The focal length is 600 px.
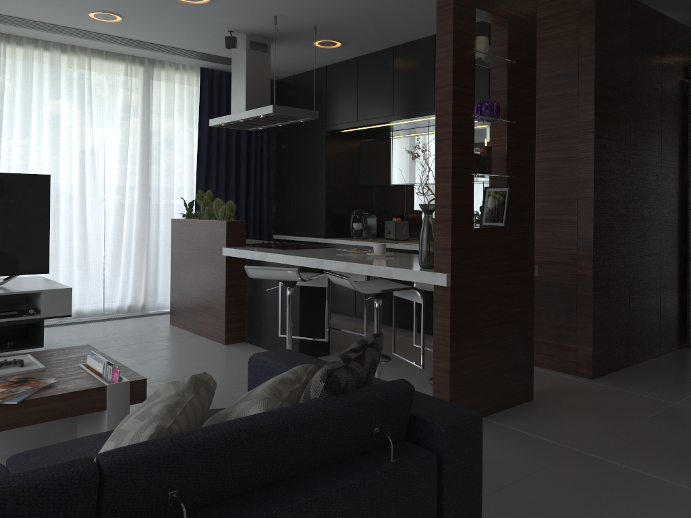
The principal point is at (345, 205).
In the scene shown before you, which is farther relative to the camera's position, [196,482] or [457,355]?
[457,355]

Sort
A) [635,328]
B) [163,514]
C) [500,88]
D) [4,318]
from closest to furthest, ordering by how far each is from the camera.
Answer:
1. [163,514]
2. [500,88]
3. [4,318]
4. [635,328]

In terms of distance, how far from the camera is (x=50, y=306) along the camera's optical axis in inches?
159

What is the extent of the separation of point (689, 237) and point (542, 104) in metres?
1.75

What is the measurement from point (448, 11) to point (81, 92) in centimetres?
399

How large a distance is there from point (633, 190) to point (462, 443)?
3.12 meters

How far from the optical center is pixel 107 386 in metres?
2.42

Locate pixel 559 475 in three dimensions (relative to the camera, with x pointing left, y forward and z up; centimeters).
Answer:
(-87, 241, -109)

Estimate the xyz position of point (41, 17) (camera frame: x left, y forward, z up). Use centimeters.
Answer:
(239, 469, 148)

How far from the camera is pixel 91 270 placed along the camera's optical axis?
5.69m

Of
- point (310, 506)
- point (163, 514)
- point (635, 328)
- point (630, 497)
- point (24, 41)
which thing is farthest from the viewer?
point (24, 41)

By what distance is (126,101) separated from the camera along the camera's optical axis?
19.2 feet

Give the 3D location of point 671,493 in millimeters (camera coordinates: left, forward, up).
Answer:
(-1239, 2268, -1095)

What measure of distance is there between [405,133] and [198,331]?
2.72 m

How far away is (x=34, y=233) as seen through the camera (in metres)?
4.16

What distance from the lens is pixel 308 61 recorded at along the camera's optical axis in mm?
6022

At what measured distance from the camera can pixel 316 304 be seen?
4269 mm

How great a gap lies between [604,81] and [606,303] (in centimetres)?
145

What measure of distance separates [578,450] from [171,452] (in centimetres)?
213

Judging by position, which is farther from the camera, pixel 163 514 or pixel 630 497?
pixel 630 497

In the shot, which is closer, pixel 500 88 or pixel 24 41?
pixel 500 88

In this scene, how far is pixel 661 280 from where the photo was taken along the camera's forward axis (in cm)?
444

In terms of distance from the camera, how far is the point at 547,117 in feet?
13.3
